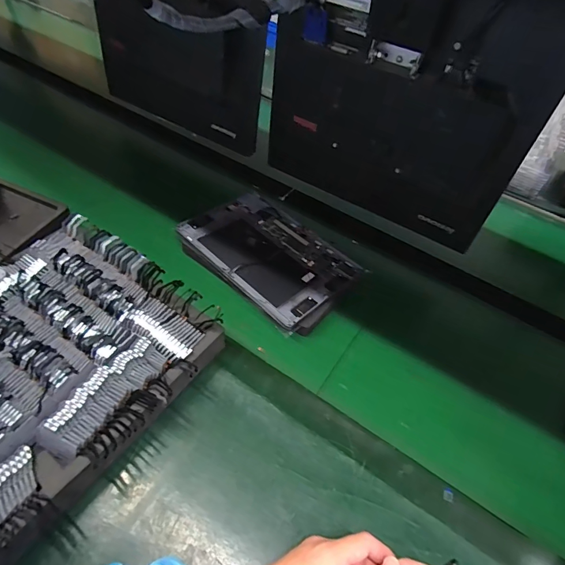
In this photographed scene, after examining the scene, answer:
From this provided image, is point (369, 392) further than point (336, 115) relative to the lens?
No

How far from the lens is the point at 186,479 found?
38.6 cm

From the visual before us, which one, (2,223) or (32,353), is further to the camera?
(2,223)

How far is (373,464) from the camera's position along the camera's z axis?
0.409m

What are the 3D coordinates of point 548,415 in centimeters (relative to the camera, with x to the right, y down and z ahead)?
(49.8, 24.9, 71.4)

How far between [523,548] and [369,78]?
0.546 metres

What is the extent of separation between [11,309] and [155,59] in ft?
1.757

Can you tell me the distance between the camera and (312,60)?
1.708 ft

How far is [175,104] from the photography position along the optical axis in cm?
76.3

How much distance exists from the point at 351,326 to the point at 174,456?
28.3cm

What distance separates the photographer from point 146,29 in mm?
678

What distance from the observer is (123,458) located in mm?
397

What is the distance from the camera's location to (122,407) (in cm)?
38.7

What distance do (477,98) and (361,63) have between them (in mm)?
149

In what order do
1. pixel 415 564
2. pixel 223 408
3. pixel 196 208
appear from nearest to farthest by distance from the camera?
pixel 415 564, pixel 223 408, pixel 196 208

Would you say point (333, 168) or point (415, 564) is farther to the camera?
point (333, 168)

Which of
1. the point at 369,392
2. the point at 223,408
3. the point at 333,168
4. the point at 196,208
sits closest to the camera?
the point at 223,408

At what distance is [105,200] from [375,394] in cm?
54.9

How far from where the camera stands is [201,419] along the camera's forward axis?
42.9 cm

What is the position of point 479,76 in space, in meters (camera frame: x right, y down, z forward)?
(0.225, -0.234, 0.434)

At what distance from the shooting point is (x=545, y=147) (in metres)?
0.911

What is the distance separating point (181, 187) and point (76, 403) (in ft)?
1.792

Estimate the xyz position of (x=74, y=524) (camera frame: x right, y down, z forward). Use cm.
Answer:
(-19.6, 22.7, 35.8)
